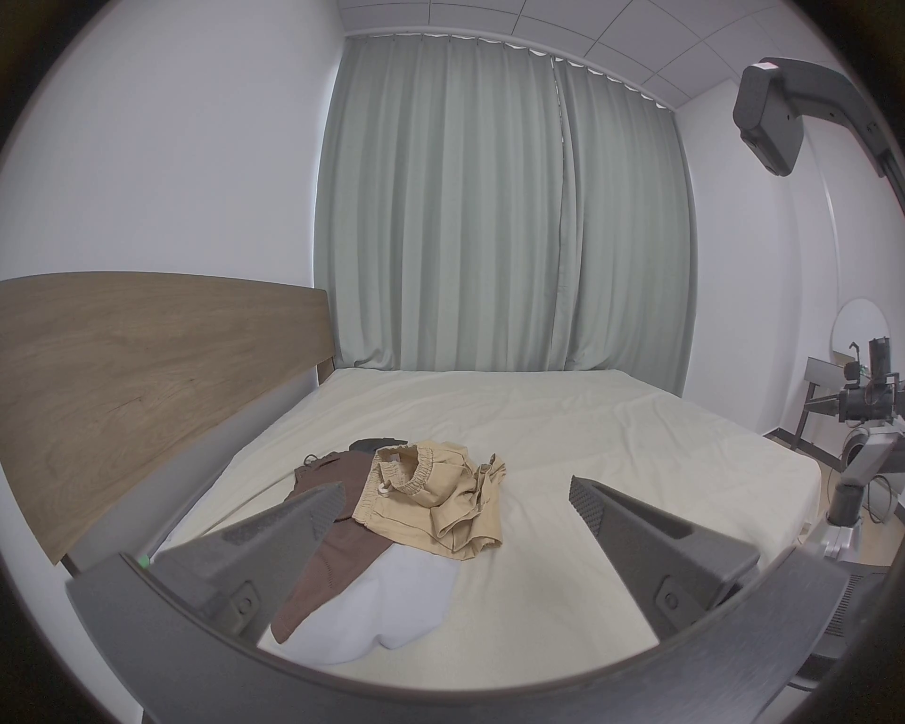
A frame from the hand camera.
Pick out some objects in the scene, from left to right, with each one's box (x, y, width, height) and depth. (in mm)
- brown garment: [271, 451, 121, 192], 301 mm
- light grey garment: [314, 35, 251, 336], 1234 mm
- grey-green curtain: [314, 35, 377, 357], 1283 mm
- black garment: [349, 438, 58, 16], 577 mm

